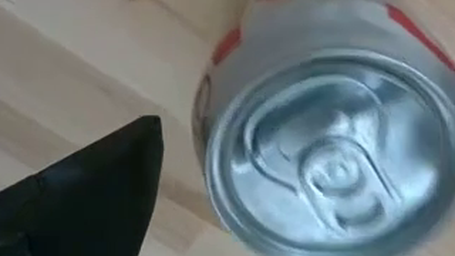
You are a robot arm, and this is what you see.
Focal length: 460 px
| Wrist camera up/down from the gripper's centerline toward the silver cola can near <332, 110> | Up |
